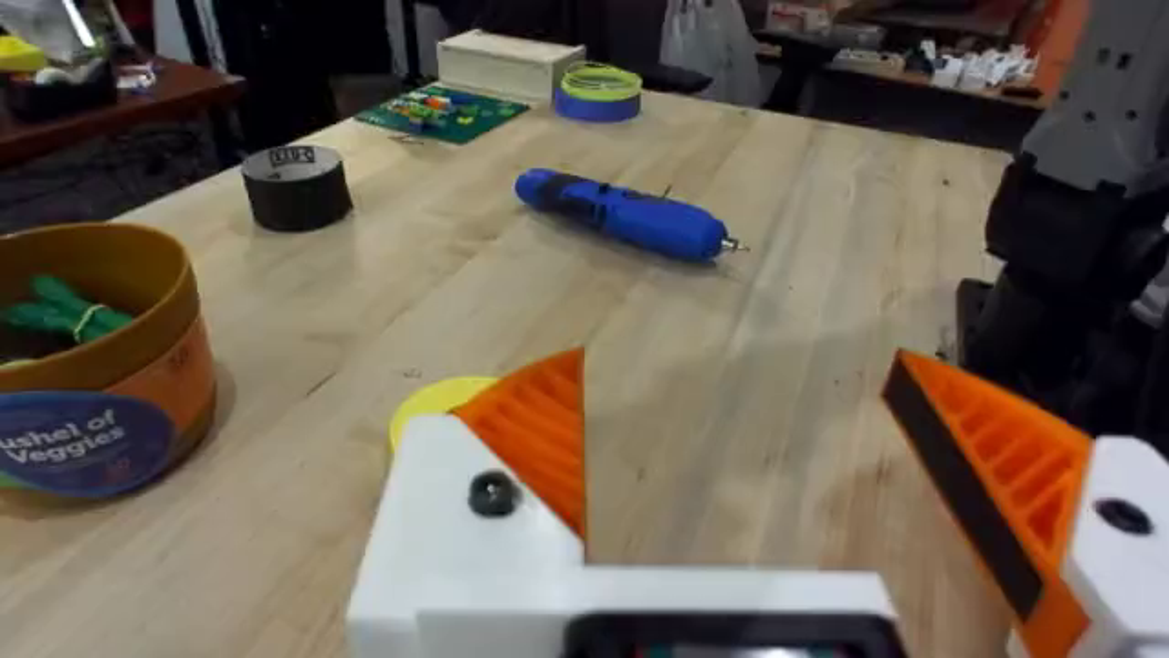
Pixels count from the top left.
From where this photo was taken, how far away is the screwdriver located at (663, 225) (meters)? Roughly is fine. 0.55 meters
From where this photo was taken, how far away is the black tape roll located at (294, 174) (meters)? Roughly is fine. 0.58 meters
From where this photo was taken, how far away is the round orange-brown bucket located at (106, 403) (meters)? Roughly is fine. 0.31 meters
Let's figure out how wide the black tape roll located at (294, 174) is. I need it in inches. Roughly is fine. 3 inches
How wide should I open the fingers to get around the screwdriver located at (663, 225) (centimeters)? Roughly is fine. 4 centimeters
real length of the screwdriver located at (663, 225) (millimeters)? 212 millimeters
